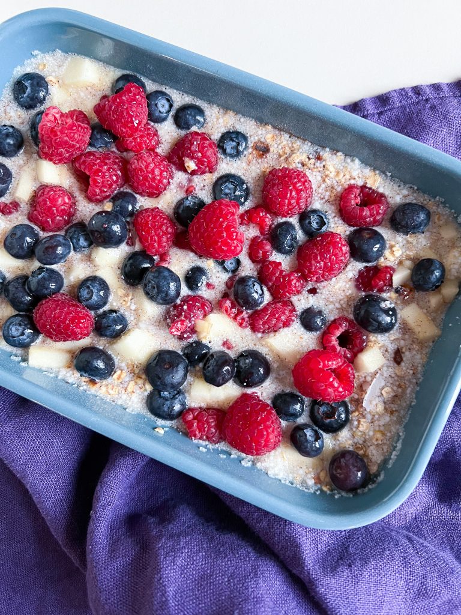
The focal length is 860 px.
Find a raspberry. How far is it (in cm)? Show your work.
Position in the image: (252, 426)
Edges: (235, 401), (270, 451)
Apparent size = sqrt((270 - 235)^2 + (451 - 401)^2) = 61 px
Physical size: about 2.2 cm
Depth = focal length * physical size / apparent size = 860 * 2.2 / 61 = 31.0 cm
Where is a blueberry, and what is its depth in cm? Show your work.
Position in the image: (167, 370)
Edges: (153, 387), (179, 354)
Apparent size = sqrt((179 - 153)^2 + (387 - 354)^2) = 42 px
Physical size: about 1.5 cm
Depth = focal length * physical size / apparent size = 860 * 1.5 / 42 = 30.7 cm
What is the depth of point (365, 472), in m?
0.31
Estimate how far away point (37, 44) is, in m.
0.32
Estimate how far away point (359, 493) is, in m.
0.31
